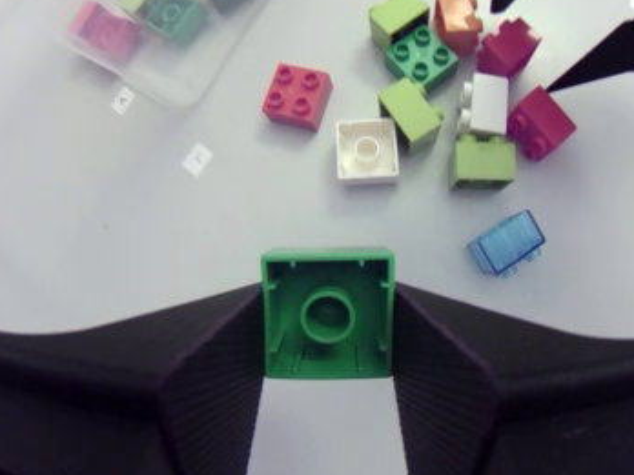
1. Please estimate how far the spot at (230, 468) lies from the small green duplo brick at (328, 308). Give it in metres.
~0.047 metres
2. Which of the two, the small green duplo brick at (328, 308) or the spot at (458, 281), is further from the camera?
Looks like the spot at (458, 281).
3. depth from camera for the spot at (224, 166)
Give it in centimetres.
24.8 centimetres, roughly.
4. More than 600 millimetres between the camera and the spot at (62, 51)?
No.
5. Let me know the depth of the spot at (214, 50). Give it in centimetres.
23.2 centimetres or so.
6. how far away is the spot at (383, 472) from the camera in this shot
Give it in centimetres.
It's 21.8 centimetres away.
